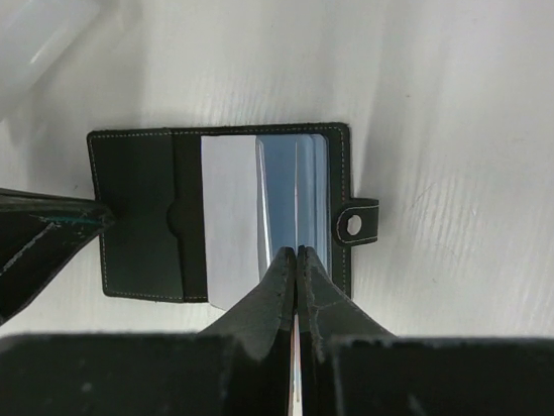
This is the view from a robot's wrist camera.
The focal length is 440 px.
How far would I have to move to get from pixel column 58, row 65 to pixel column 96, row 176 in a straight line? In centimeters, please. Reply in plain English. Measured point to point, pixel column 58, row 65 and pixel column 96, row 176 are 7.1 cm apart.
does pixel column 184, row 411 sit further than 2 cm away from the lens Yes
Which one's further back, pixel column 96, row 176 or pixel column 264, row 4? Reply in plain English. Between pixel column 264, row 4 and pixel column 96, row 176, the one that lies farther from the camera is pixel column 96, row 176.
How much distance separates the camera from pixel column 127, row 273? In centimeters, please. Reply in plain English. Pixel column 127, row 273 has a depth from the camera of 28.1 cm.
